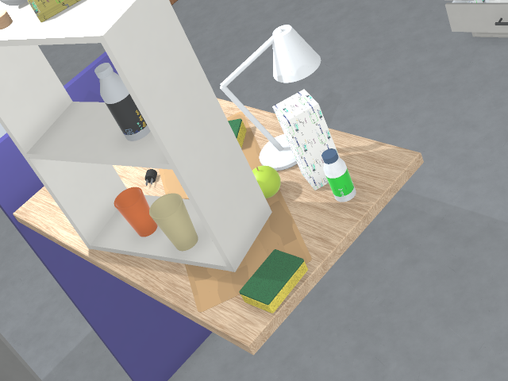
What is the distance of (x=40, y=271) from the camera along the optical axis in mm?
3217

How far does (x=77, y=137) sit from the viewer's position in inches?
64.70

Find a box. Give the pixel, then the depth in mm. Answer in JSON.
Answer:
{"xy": [305, 135], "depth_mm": 1636}

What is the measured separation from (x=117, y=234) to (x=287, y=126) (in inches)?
18.56

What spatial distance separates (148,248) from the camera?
1753mm

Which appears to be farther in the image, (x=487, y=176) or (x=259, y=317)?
(x=487, y=176)

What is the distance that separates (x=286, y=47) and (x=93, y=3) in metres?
0.425

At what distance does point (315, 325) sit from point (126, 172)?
32.86 inches

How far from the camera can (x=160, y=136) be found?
1416 mm

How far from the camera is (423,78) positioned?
3235mm

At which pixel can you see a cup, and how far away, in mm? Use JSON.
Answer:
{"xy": [175, 221], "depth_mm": 1643}

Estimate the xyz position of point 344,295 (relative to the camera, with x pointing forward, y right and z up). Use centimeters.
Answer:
(257.0, 27.5, -32.1)

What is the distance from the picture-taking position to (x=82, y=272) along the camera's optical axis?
2.255m

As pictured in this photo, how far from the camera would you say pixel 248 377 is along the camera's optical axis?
247.1 cm

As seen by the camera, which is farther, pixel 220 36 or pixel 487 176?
pixel 220 36

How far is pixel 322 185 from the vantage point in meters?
1.714

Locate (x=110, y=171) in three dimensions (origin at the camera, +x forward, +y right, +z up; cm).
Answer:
(186.9, -31.7, 4.3)

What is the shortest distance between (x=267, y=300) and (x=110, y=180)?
1.815 feet

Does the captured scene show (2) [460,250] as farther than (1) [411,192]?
No
